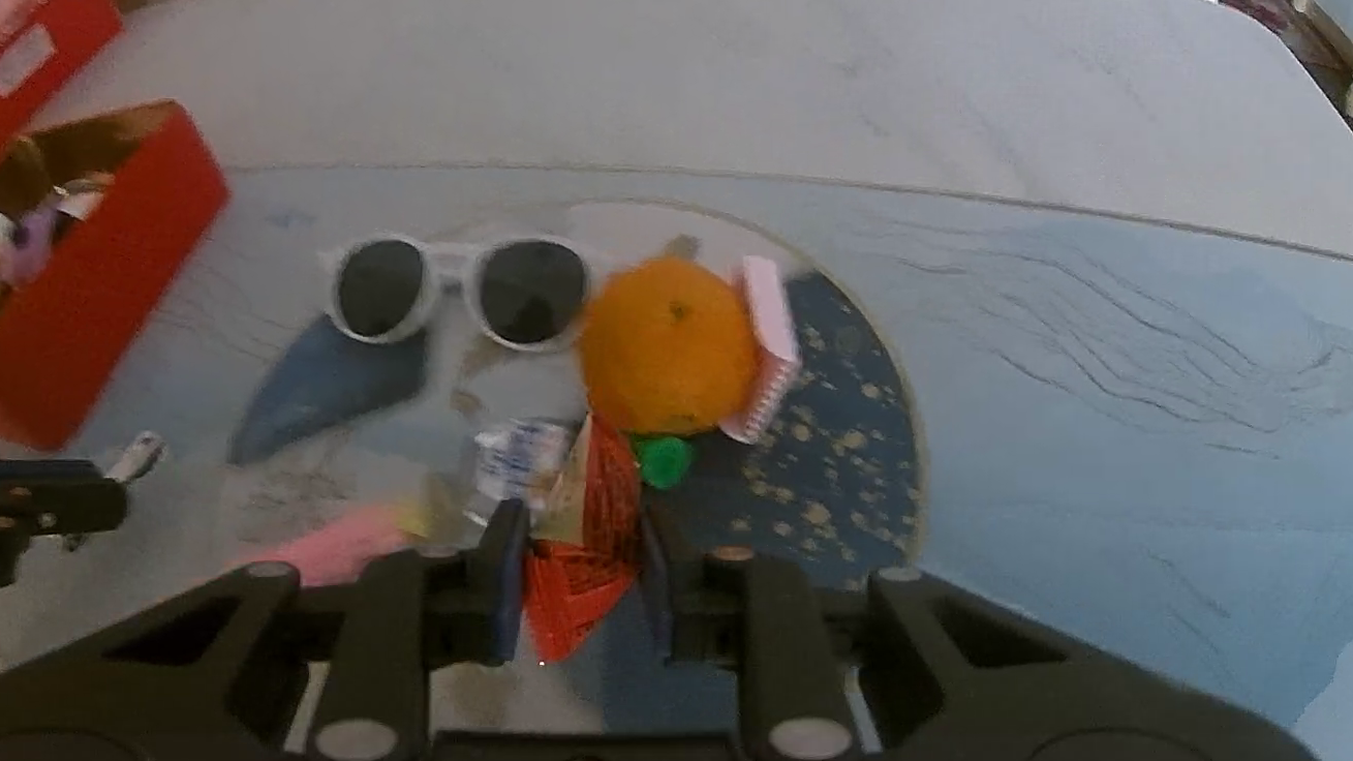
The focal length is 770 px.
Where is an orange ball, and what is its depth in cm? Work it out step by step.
Pixel: (668, 349)
Edge pixels: (647, 262), (686, 434)
Span in pixels = sqrt((686 - 647)**2 + (434 - 262)**2) = 176 px
Real span ~ 5.1 cm
Distance from the camera = focal length * real span / span in pixels = 770 * 5.1 / 176 = 22.3 cm
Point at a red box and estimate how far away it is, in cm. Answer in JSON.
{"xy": [31, 377], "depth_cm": 26.4}
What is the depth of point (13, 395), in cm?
25.9
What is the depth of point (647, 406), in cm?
21.3
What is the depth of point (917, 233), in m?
0.281
